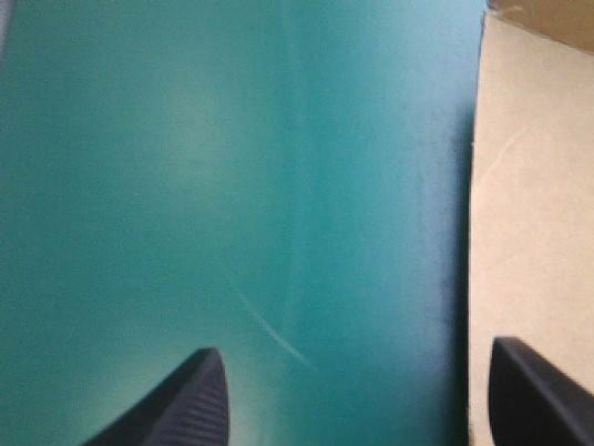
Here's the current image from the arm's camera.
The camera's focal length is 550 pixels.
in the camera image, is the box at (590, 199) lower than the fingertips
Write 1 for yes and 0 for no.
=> 0
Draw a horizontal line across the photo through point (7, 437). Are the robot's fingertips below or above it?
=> above
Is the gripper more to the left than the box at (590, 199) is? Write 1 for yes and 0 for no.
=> 1
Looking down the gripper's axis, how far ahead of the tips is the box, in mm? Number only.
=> 174
